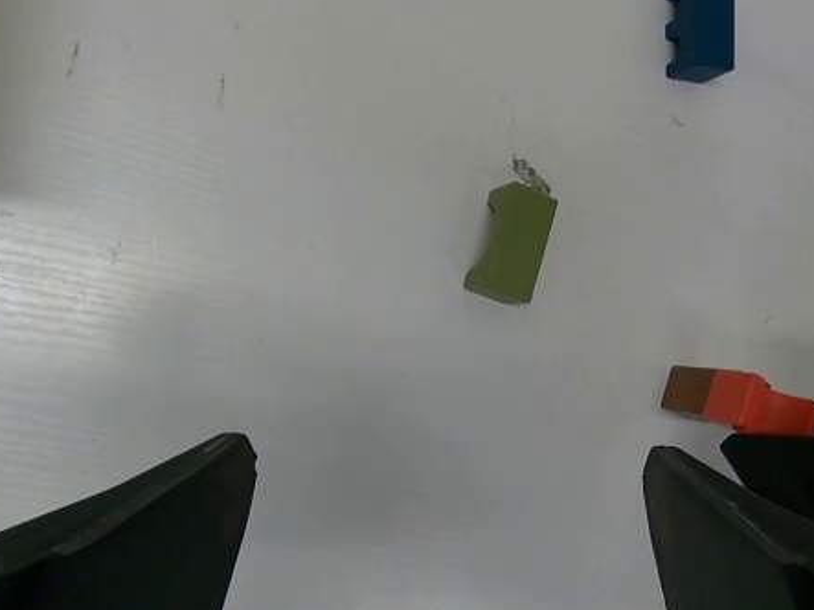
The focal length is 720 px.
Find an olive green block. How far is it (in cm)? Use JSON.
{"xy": [504, 276], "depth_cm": 38.8}
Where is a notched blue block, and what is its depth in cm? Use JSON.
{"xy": [700, 32], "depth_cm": 43.3}
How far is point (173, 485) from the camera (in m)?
0.114
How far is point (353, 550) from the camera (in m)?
0.395
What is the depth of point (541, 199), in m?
0.394
